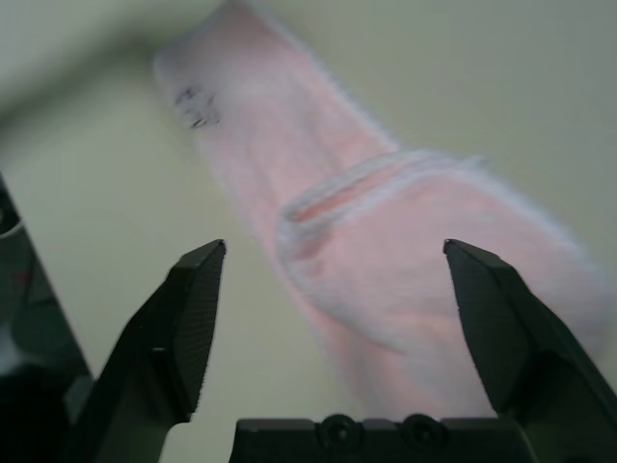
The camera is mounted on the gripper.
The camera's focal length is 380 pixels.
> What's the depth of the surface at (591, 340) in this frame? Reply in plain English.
From the lens, the surface at (591, 340) is about 7.3 inches away.
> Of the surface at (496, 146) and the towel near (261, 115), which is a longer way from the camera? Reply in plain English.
Ranking the surface at (496, 146) and the towel near (261, 115) by depth, the farther comes out as the towel near (261, 115).
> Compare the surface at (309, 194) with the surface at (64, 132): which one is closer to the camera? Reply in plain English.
Looking at the surface at (309, 194) and the surface at (64, 132), the camera sits closer to the surface at (309, 194).
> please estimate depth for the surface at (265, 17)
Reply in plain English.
The distance from the camera to the surface at (265, 17) is 12.1 inches.
